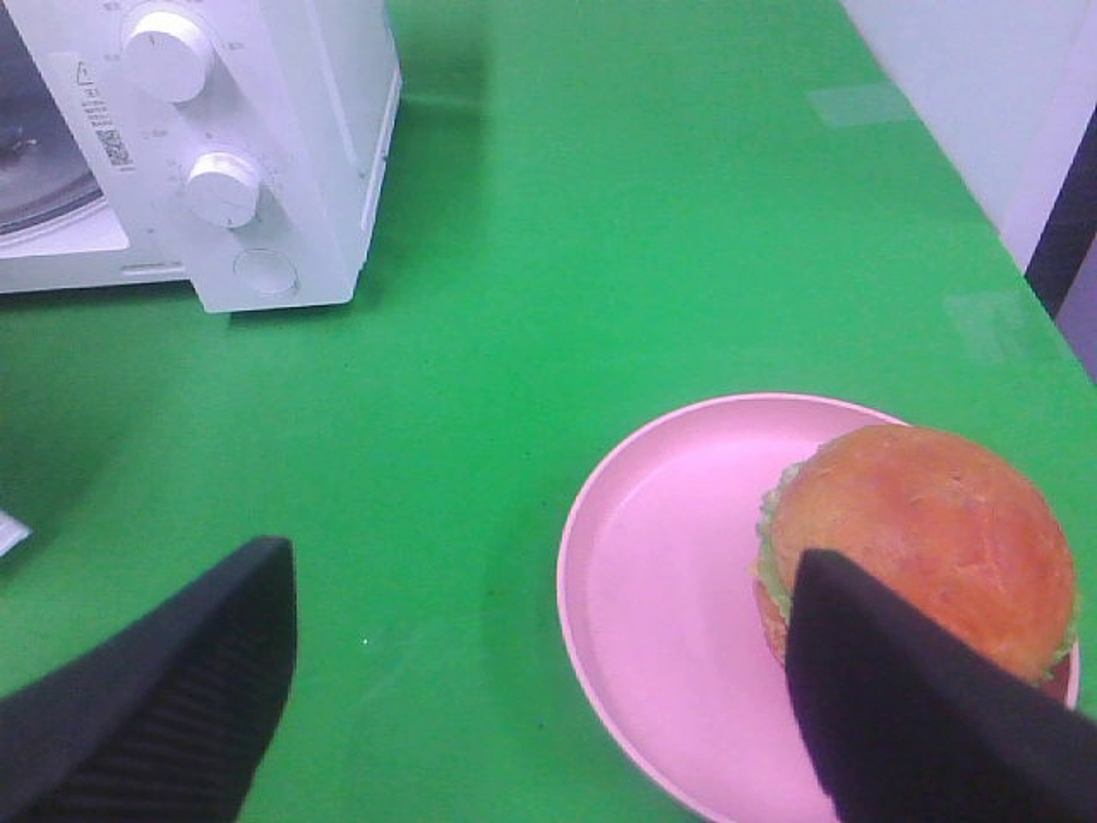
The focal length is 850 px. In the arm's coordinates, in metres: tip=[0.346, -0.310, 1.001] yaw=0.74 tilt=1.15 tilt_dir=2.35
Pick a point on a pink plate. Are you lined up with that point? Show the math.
Pink plate: at (686, 585)
Going straight down, the gripper lands: below the picture
Error right in the picture ≈ 0.048 m
Error up in the picture ≈ 0.149 m
Picture right, in the arm's axes = (cos(yaw), sin(yaw)) = (cos(0.74), sin(0.74)) = (0.738, 0.674)
Picture up, in the arm's axes = (-sin(yaw), cos(yaw)) = (-0.674, 0.738)
Move = error right · picture right + error up · picture up = 0.048 · (0.738, 0.674) + 0.149 · (-0.674, 0.738) = (-0.065, 0.142) m
Target = tip + move = (0.346, -0.310) + (-0.065, 0.142) = (0.281, -0.168) m
Length of the move = √((-0.065)² + 0.142²) = 0.156 m
Lined up (within 0.02 m)? 0.156 ≥ 0.02, so no
